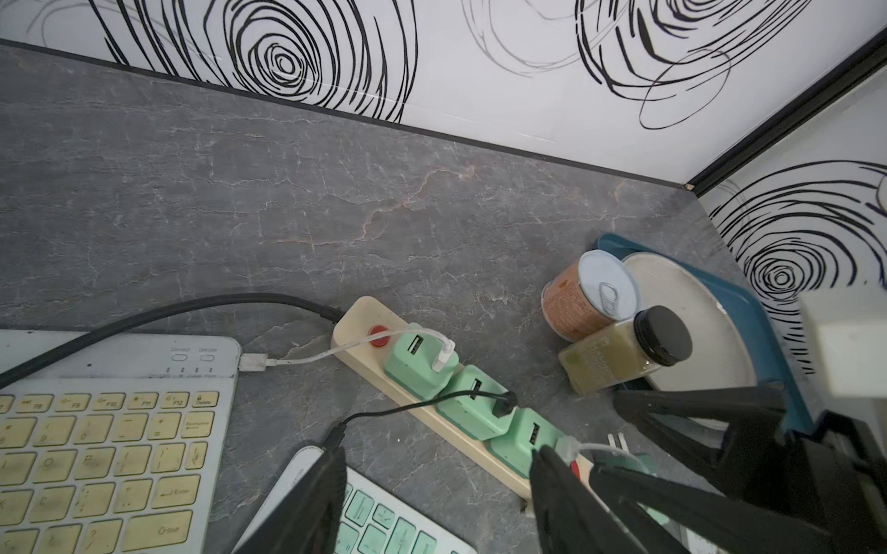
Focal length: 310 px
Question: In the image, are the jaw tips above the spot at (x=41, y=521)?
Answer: yes

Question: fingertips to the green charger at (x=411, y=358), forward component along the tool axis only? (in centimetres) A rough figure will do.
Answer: 9

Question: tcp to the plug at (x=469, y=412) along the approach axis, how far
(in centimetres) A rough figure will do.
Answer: 7

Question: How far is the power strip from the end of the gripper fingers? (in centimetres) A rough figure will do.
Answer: 14

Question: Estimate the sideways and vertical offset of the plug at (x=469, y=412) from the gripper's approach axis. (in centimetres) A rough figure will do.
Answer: 2 to the right / 6 down

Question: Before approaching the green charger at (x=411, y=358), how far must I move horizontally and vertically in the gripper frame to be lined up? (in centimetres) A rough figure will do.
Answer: 2 to the left / 4 down

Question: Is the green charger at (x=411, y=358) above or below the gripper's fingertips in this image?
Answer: above

